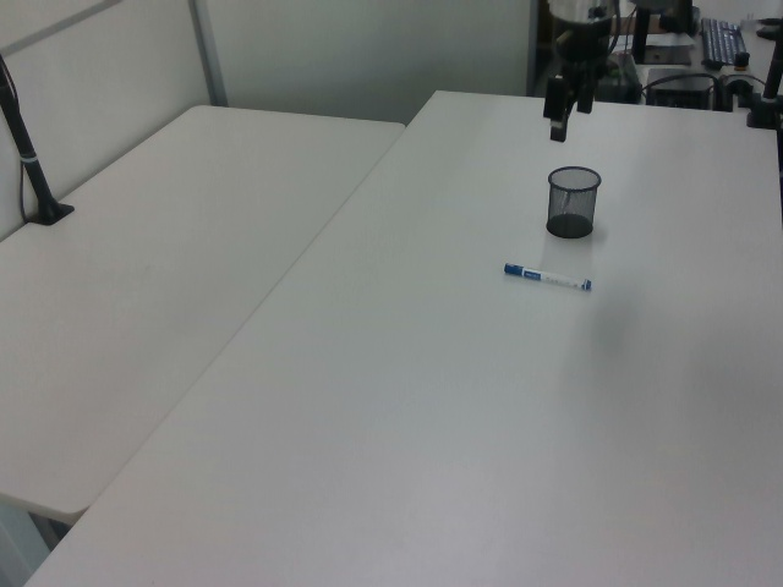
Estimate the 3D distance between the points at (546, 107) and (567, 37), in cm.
9.1
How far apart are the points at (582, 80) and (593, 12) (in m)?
0.097
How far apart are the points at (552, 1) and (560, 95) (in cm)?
11.7
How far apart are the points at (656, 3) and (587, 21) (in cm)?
13.0
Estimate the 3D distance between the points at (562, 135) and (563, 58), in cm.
10.6
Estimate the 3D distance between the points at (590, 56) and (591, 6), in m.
0.069
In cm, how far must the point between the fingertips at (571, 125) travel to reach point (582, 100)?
4.7
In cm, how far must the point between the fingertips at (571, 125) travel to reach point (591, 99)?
4.9
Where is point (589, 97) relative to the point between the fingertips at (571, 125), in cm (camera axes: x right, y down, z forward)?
2.6, -4.2, 0.6
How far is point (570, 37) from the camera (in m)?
0.958
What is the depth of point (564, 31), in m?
0.959
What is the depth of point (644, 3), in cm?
83.4
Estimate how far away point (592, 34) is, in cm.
95.1
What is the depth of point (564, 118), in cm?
101.2
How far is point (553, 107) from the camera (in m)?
1.017
